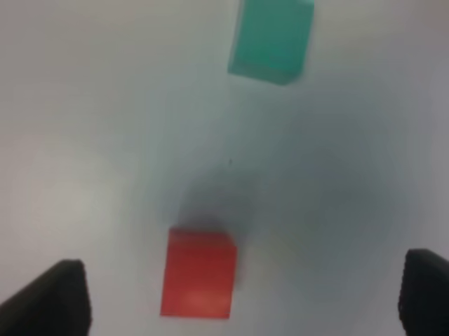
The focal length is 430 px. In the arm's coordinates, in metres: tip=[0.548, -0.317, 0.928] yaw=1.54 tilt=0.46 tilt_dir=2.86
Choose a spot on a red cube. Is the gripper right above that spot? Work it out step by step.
Red cube: at (198, 272)
Where the gripper would land: (190, 224)
Offset right in the image ≈ 0.002 m
Offset up in the image ≈ -0.024 m
Image right, in the arm's axes = (cos(yaw), sin(yaw)) = (cos(1.54), sin(1.54)) = (0.031, 1.000)
Image up, in the arm's axes = (-sin(yaw), cos(yaw)) = (-1.000, 0.031)
Move = offset right * image right + offset up * image up = 0.002 * (0.031, 1.000) + (-0.024) * (-1.000, 0.031) = (0.024, 0.001) m
Goal = tip + move = (0.548, -0.317) + (0.024, 0.001) = (0.572, -0.316) m
Length of the move = sqrt(0.024^2 + 0.001^2) = 0.024 m
Lined up (within 0.02 m)? 0.024 >= 0.02, so no
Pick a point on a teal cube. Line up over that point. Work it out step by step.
Teal cube: at (272, 40)
Where the gripper would land: (190, 224)
Offset right in the image ≈ 0.043 m
Offset up in the image ≈ 0.109 m
Image right, in the arm's axes = (cos(yaw), sin(yaw)) = (cos(1.54), sin(1.54)) = (0.031, 1.000)
Image up, in the arm's axes = (-sin(yaw), cos(yaw)) = (-1.000, 0.031)
Move = offset right * image right + offset up * image up = 0.043 * (0.031, 1.000) + 0.109 * (-1.000, 0.031) = (-0.108, 0.046) m
Goal = tip + move = (0.548, -0.317) + (-0.108, 0.046) = (0.440, -0.271) m
Length of the move = sqrt((-0.108)^2 + 0.046^2) = 0.117 m
Already lined up (within 0.02 m)? 0.117 >= 0.02, so no
